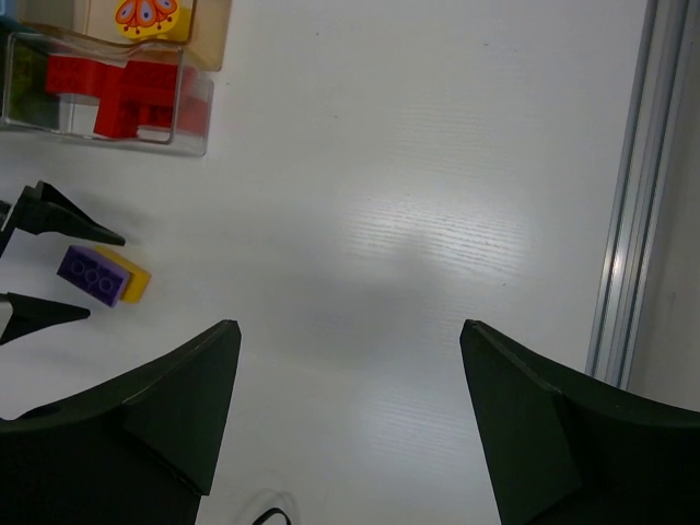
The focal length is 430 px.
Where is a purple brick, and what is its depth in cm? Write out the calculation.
Position in the image: (85, 268)
Edges: (84, 290), (103, 257)
Size in pixels = √((103 - 84)² + (290 - 257)²) = 38 px
True size ≈ 3.5 cm
Distance = focal length · true size / size in pixels = 430 · 3.5 / 38 = 39.6 cm
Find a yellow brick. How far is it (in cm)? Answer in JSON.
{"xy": [139, 279], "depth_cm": 41.5}
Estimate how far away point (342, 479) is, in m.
0.412
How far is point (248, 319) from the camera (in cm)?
41.7
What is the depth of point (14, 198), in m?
0.443
